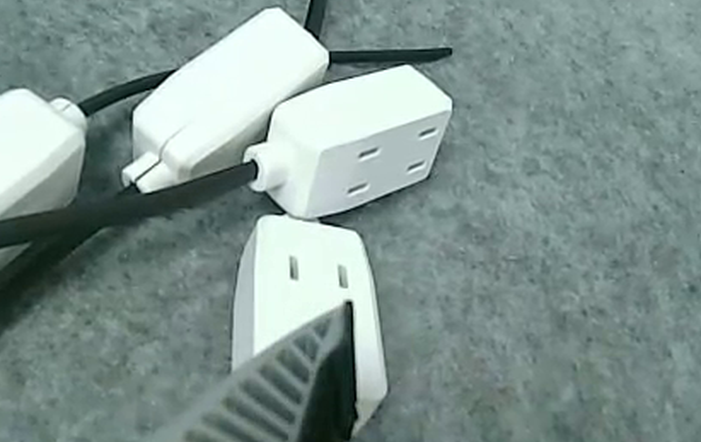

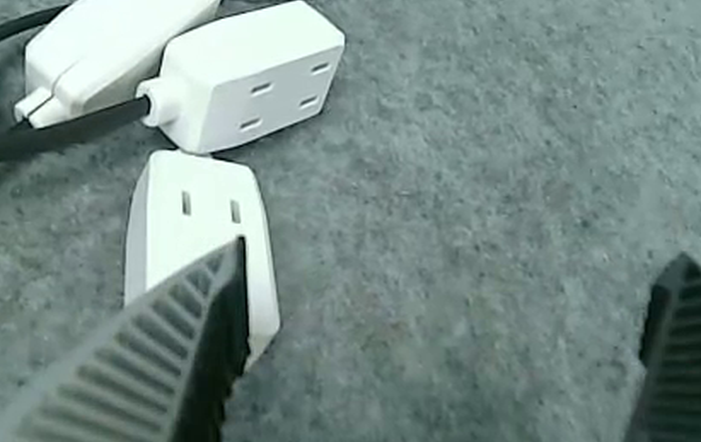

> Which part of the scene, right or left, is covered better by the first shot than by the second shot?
left
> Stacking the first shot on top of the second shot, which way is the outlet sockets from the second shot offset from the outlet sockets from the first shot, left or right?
left
